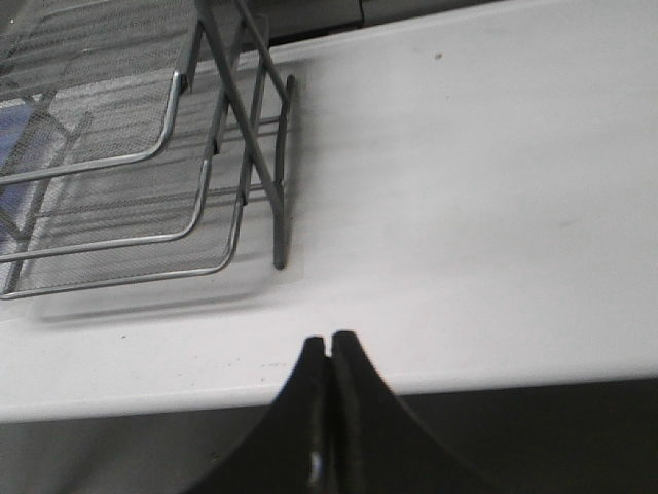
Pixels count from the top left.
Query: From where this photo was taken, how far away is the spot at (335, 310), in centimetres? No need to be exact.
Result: 41
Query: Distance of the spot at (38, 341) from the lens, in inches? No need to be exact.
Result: 19
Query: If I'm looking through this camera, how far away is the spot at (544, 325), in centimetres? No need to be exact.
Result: 37
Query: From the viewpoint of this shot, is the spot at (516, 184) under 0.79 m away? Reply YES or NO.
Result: YES
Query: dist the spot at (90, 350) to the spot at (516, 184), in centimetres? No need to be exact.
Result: 40
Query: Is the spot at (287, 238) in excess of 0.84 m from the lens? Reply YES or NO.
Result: NO
